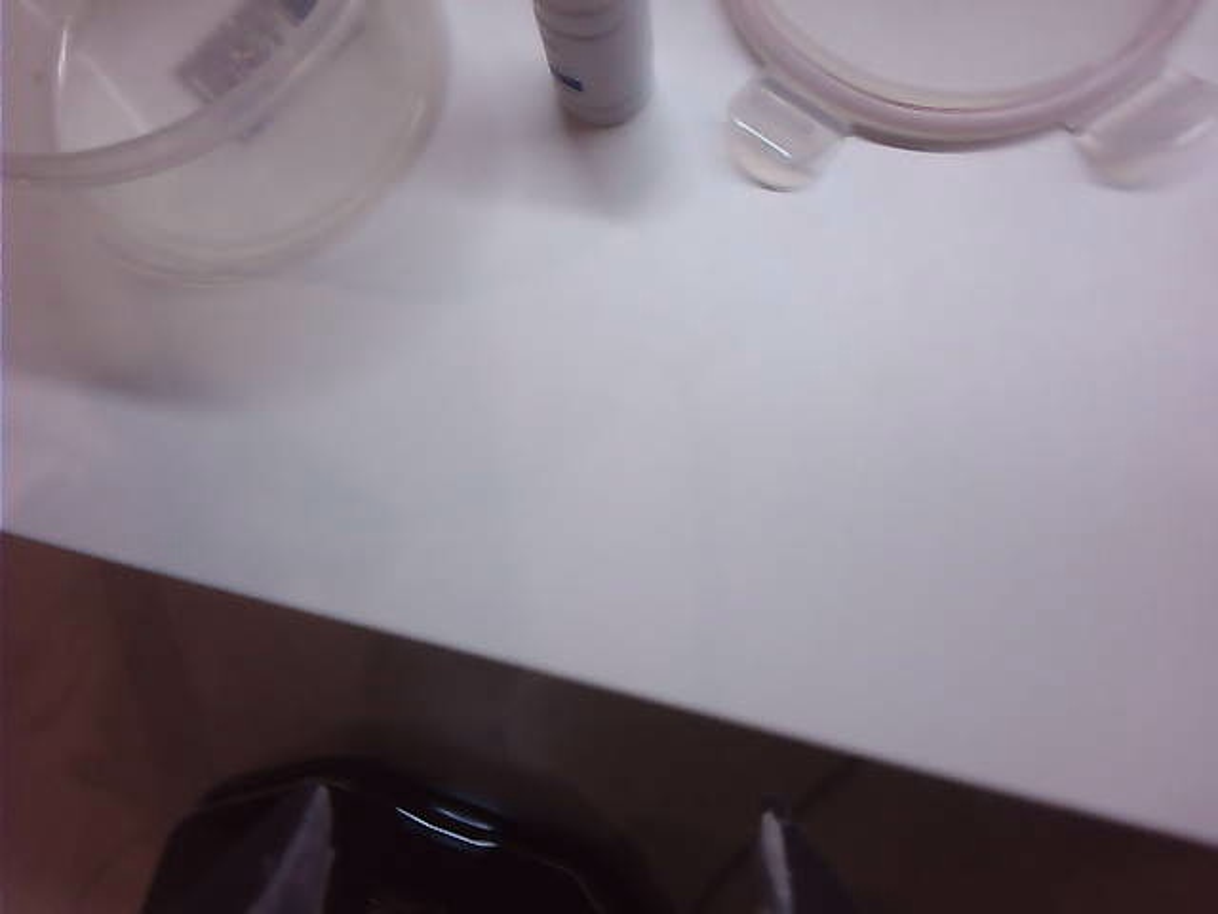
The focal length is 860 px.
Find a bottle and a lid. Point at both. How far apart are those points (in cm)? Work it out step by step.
Bottle: at (598, 39), depth ~ 23.4 cm
Lid: at (927, 75), depth ~ 26.7 cm
Offset in the image plane ~ 10.0 cm
Depth offset = 26.7 - 23.4 = 3.3 cm
Total distance = sqrt(offset in the image plane**2 + depth offset**2) = sqrt(10.0**2 + 3.3**2) = 10.5 cm
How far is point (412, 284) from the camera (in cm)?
27.5
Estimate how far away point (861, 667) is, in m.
0.236
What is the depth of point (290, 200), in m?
0.284
